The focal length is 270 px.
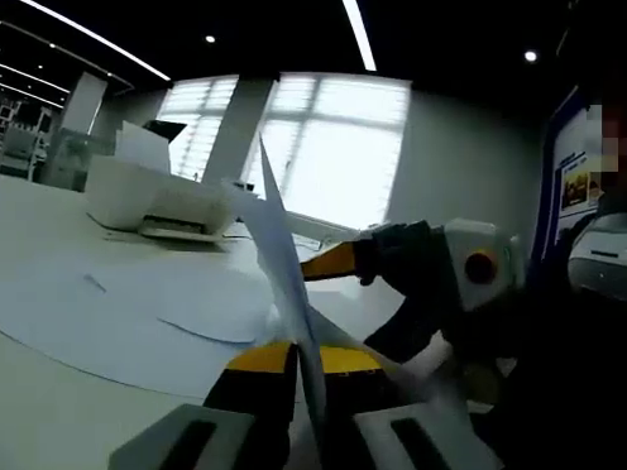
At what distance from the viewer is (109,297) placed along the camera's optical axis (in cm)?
20.8

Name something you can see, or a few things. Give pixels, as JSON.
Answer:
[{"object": "windows", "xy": [305, 145]}]

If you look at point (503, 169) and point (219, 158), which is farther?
point (219, 158)

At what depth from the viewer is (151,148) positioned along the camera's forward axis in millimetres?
726

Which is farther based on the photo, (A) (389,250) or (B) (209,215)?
(B) (209,215)

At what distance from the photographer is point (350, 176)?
9.004ft

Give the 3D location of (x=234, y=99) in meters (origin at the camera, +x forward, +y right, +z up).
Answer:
(3.237, -1.081, 1.883)

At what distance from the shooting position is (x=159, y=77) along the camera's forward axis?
12.243ft

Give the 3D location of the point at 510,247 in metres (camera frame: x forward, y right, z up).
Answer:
(0.168, 0.155, -0.012)

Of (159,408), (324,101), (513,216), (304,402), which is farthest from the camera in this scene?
(324,101)

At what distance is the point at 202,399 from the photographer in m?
0.141

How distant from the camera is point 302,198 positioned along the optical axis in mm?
2885

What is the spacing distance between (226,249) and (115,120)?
595.9cm

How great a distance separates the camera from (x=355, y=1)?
1441 mm

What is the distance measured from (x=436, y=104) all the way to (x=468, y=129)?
17.88 inches

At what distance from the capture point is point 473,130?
2.336m

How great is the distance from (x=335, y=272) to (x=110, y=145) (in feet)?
4.710

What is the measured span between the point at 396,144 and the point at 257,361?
2.862m
